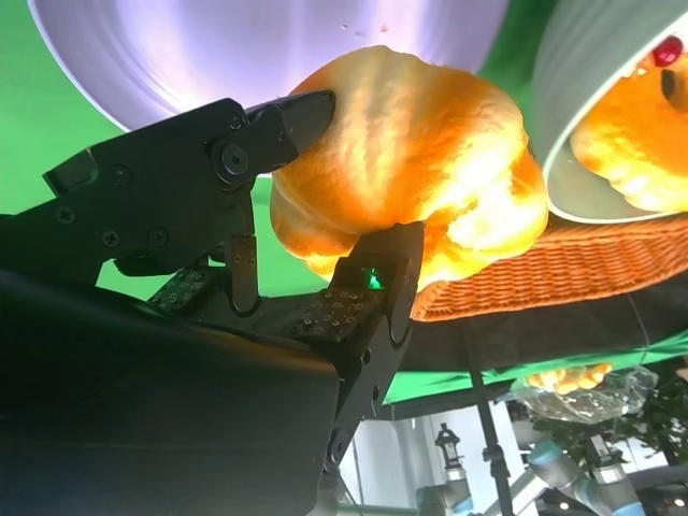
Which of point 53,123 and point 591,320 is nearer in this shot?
point 53,123

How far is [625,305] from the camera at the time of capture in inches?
39.08

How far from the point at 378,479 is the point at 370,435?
0.18 m

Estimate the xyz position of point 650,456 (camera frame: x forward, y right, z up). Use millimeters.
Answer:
(3719, 2710, -1795)

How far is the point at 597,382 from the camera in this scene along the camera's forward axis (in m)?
1.03

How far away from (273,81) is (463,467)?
58.78 inches

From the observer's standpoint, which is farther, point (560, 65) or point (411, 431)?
point (411, 431)

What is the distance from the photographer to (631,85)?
0.21 m

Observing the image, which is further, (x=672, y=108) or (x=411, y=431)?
(x=411, y=431)

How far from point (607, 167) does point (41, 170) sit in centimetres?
31.4

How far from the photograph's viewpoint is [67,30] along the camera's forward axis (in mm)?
155

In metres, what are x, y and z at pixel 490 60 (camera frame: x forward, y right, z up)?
(0.224, 0.076, 0.106)

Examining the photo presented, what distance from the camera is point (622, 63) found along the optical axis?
0.438 feet

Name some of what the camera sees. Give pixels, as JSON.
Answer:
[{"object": "bread", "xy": [418, 161]}]

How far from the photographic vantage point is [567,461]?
138.5 cm

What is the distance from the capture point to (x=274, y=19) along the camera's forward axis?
0.18 m

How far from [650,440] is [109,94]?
4.85m

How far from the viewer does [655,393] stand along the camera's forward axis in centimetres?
374.7
